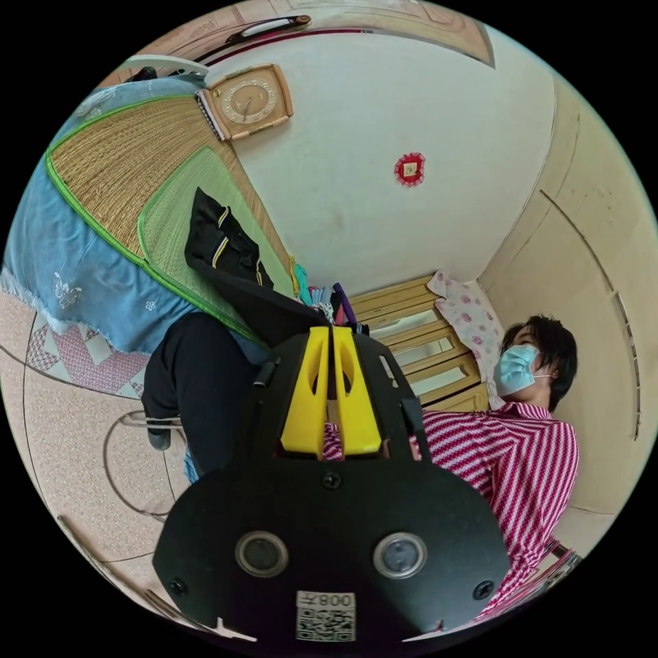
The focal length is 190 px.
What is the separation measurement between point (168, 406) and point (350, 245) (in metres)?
1.36

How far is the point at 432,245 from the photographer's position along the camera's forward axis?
1412 mm

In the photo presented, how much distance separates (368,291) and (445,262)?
2.872 ft

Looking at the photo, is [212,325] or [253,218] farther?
[253,218]

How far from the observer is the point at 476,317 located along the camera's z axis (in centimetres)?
151.6

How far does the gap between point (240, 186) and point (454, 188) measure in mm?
1286

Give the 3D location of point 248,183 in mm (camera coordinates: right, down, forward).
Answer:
(-380, -704, 678)

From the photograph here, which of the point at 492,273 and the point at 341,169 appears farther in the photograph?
the point at 492,273

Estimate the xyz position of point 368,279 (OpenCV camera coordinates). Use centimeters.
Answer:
(35.4, -51.8, 171.5)

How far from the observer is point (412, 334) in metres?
1.65

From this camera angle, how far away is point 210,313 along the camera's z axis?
30.7 centimetres

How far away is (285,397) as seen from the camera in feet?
0.25

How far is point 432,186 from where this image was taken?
0.89 m

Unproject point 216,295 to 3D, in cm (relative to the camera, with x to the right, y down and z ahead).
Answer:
(-22.9, -8.0, 34.1)

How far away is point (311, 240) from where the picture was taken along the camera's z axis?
1.17m

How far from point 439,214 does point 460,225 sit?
0.960ft

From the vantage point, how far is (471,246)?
149.4 centimetres

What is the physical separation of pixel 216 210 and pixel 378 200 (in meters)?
0.97

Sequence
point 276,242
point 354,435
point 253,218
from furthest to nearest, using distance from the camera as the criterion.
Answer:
point 276,242 → point 253,218 → point 354,435

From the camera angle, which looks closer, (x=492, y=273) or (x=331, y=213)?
(x=331, y=213)

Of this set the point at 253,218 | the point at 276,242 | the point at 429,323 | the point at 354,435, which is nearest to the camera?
the point at 354,435

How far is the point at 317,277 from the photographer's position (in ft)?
5.04

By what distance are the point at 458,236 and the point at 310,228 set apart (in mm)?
1299
